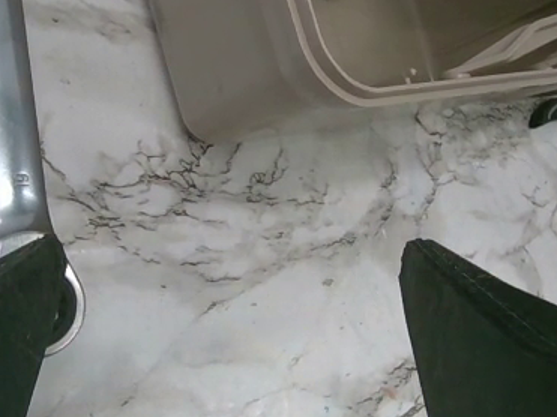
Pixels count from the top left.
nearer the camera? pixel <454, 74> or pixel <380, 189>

Pixel <454, 74>

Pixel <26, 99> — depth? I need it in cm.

22.0 cm

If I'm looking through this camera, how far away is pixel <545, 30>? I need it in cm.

23.7 cm

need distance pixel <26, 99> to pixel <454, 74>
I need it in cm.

17.3 cm

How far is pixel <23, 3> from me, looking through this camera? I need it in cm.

23.0 cm

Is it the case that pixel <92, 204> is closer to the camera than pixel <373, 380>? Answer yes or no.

Yes

